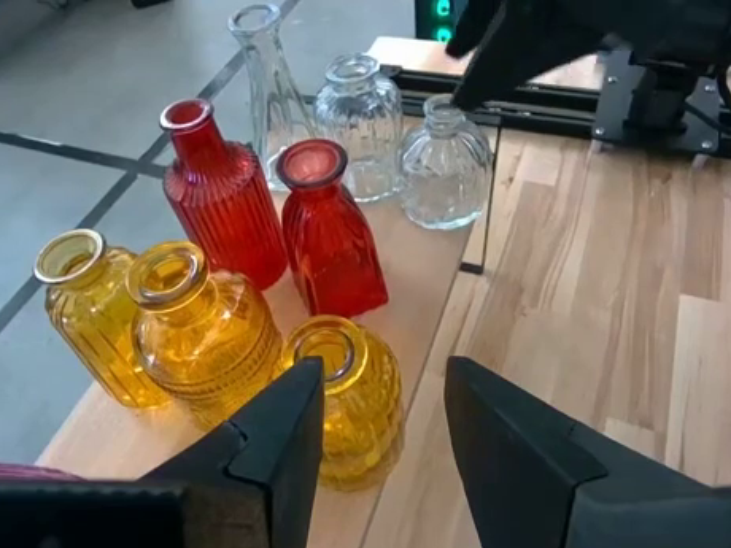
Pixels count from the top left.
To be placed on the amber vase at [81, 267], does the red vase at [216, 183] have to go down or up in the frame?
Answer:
down
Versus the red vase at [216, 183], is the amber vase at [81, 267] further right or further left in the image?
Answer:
left
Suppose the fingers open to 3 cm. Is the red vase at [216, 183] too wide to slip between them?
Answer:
yep
